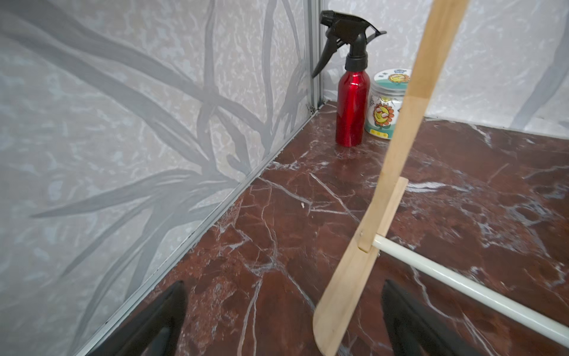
Input: The red spray bottle is the target. How far do I shift sideways and vertically to align?
Output: 8.2 centimetres to the right and 13.4 centimetres up.
Input: Relative to where the hand is now, is the small tin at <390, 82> left or right?
Output: Right.
Input: What planar nudge makes the fingers point straight at the thin white bar at <504, 304>?
Output: 18.2 centimetres to the right and 7.3 centimetres down.
Input: 2.6 centimetres forward along the gripper axis — would that still leave it short of the thin white bar at <504, 304>? Yes or no?
Output: Yes.
Input: For the tool to point directly at the small tin, does it move up or down in the camera picture?
Output: Up.
